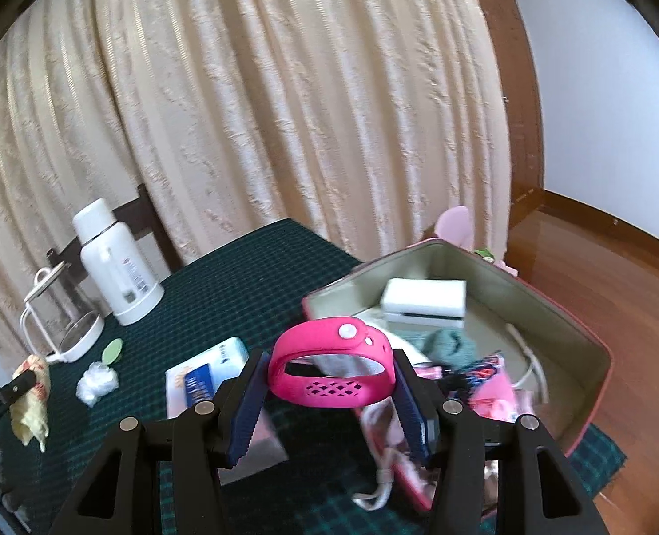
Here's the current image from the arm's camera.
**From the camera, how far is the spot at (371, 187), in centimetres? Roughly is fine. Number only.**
80

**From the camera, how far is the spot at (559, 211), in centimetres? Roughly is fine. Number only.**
167

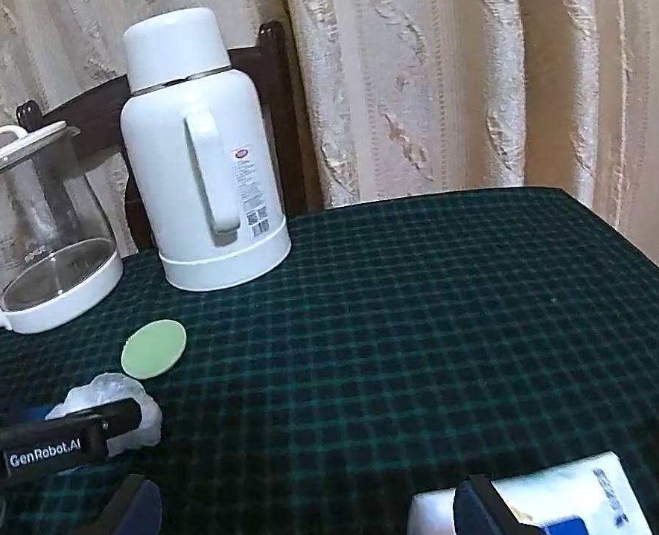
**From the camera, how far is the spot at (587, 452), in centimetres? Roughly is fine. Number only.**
20

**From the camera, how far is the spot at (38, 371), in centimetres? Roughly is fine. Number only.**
33

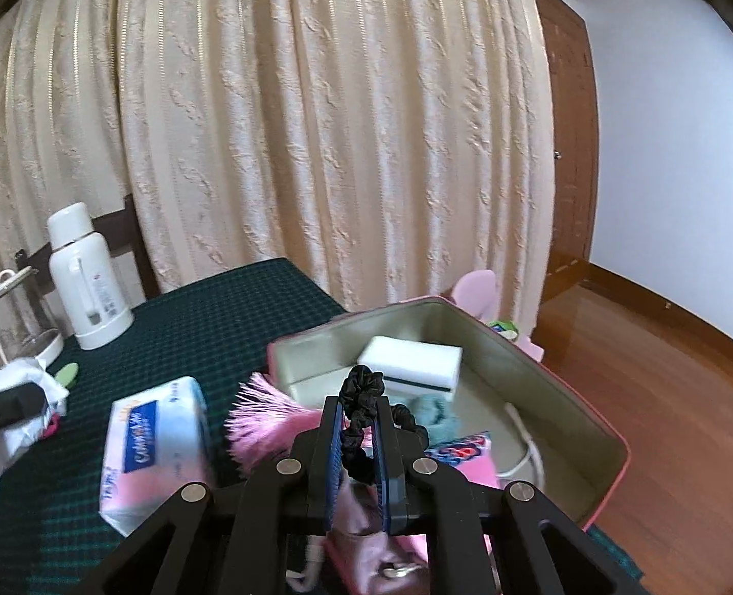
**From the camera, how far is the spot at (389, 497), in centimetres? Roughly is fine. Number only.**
6

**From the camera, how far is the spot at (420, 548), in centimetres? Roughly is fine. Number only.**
12

